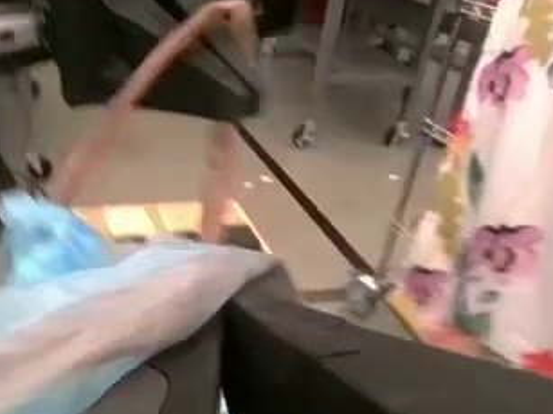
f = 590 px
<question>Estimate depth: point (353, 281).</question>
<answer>~83.5in</answer>
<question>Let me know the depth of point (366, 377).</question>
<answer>~2.4in</answer>
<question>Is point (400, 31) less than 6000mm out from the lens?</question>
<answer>yes</answer>
